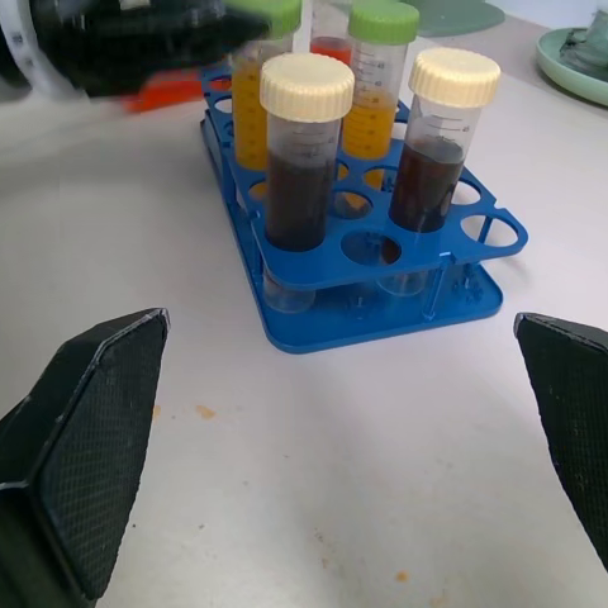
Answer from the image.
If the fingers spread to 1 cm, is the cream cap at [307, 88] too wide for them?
yes

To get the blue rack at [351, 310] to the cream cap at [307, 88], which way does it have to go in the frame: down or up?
up

